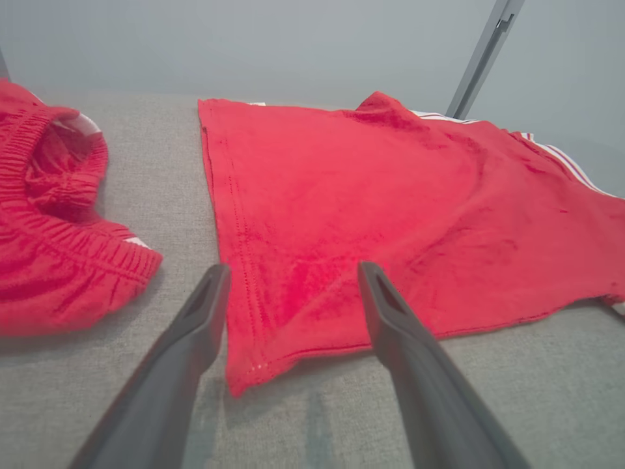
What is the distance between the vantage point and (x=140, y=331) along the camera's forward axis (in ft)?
0.49

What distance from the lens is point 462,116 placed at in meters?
0.82

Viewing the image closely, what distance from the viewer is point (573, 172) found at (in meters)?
0.35

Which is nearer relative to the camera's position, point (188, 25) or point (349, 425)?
point (349, 425)

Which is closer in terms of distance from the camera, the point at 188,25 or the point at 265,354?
the point at 265,354

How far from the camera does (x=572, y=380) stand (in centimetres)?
18.7

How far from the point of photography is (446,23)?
646 millimetres

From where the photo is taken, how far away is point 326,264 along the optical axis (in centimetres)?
19.6

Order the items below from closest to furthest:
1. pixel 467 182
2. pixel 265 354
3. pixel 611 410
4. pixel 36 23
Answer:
pixel 265 354, pixel 611 410, pixel 467 182, pixel 36 23

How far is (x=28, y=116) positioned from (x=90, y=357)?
6.00 inches

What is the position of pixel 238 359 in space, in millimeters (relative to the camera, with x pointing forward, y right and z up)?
(148, -35, -58)

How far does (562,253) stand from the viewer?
0.25 meters

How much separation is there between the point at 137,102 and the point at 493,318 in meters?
0.36

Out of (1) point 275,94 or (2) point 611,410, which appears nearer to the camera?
(2) point 611,410

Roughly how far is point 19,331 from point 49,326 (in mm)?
12

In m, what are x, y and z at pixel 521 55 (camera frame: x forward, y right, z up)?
(0.748, 0.489, 0.421)

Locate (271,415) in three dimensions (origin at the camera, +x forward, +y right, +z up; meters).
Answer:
(0.140, -0.018, -0.079)

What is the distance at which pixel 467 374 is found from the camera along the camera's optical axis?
0.570 ft

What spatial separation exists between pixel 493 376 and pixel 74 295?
20.8 centimetres

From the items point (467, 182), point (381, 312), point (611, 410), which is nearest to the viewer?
point (381, 312)

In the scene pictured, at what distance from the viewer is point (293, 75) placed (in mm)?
642

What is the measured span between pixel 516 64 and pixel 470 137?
593mm

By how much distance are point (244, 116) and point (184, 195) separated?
14.9 centimetres
